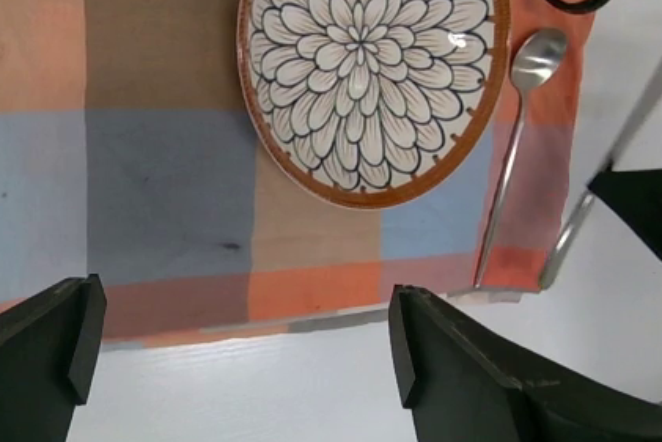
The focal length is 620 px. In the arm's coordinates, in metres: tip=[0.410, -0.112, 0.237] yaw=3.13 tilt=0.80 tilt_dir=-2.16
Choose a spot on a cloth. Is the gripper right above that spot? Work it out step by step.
Cloth: pixel (95, 136)
Spot straight below the gripper: (63, 174)
Offset right in the picture ≈ 0.018 m
Offset up in the picture ≈ 0.019 m
Picture right, in the arm's axes = (cos(yaw), sin(yaw)) = (cos(3.13), sin(3.13)) = (-1.000, 0.012)
Picture up, in the arm's axes = (-sin(yaw), cos(yaw)) = (-0.012, -1.000)
Move = offset right × picture right + offset up × picture up = 0.018 × (-1.000, 0.012) + 0.019 × (-0.012, -1.000) = (-0.018, -0.019) m
New position = tip + move = (0.410, -0.112) + (-0.018, -0.019) = (0.392, -0.131) m
Distance to move = √((-0.018)² + (-0.019)²) = 0.026 m
Lined up (within 0.02 m)? 0.026 ≥ 0.02, so no
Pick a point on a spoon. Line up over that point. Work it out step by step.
Spoon: pixel (538, 60)
Spot straight below the gripper: (63, 174)
Offset right in the picture ≈ 0.350 m
Offset up in the picture ≈ 0.064 m
Picture right, in the arm's axes = (cos(yaw), sin(yaw)) = (cos(3.13), sin(3.13)) = (-1.000, 0.012)
Picture up, in the arm's axes = (-sin(yaw), cos(yaw)) = (-0.012, -1.000)
Move = offset right × picture right + offset up × picture up = 0.350 × (-1.000, 0.012) + 0.064 × (-0.012, -1.000) = (-0.351, -0.060) m
New position = tip + move = (0.410, -0.112) + (-0.351, -0.060) = (0.059, -0.172) m
Distance to move = √((-0.351)² + (-0.060)²) = 0.356 m
Lined up before moving (within 0.02 m)? 0.356 ≥ 0.02, so no
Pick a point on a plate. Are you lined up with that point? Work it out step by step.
Plate: pixel (373, 25)
Spot straight below the gripper: (63, 174)
Offset right in the picture ≈ 0.199 m
Offset up in the picture ≈ 0.083 m
Picture right, in the arm's axes = (cos(yaw), sin(yaw)) = (cos(3.13), sin(3.13)) = (-1.000, 0.012)
Picture up, in the arm's axes = (-sin(yaw), cos(yaw)) = (-0.012, -1.000)
Move = offset right × picture right + offset up × picture up = 0.199 × (-1.000, 0.012) + 0.083 × (-0.012, -1.000) = (-0.200, -0.081) m
New position = tip + move = (0.410, -0.112) + (-0.200, -0.081) = (0.210, -0.193) m
Distance to move = √((-0.200)² + (-0.081)²) = 0.216 m
Lined up (within 0.02 m)? 0.216 ≥ 0.02, so no
